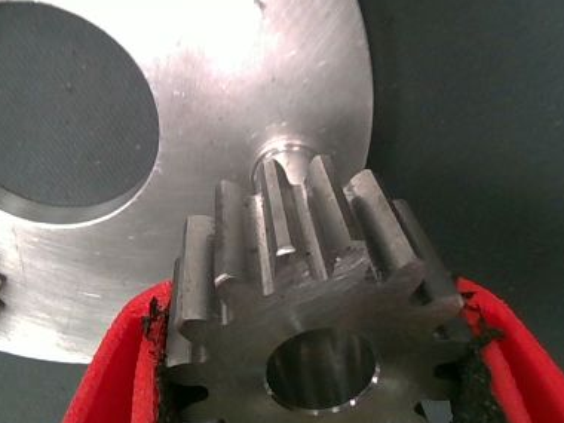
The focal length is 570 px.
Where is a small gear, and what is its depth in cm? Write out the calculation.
Position in the image: (315, 325)
Edge pixels: (173, 306), (462, 322)
Apparent span = sqrt((462 - 173)^2 + (322 - 306)^2) = 289 px
True span: about 4.0 cm
Distance = focal length * true span / apparent span = 570 * 4.0 / 289 = 7.9 cm
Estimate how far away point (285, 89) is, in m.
0.12
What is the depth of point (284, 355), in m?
0.08
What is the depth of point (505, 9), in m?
0.12
